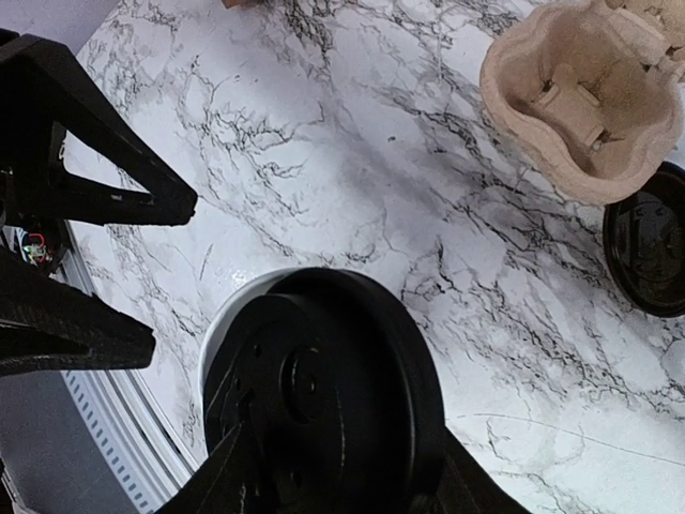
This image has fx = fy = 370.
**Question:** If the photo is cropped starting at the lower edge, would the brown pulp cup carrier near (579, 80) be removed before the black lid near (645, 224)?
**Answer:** No.

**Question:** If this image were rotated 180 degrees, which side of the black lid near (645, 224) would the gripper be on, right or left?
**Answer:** Right.

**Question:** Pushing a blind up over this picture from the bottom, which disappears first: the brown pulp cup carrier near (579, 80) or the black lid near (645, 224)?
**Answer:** The black lid.

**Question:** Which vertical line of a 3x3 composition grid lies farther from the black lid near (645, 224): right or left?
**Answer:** Left.

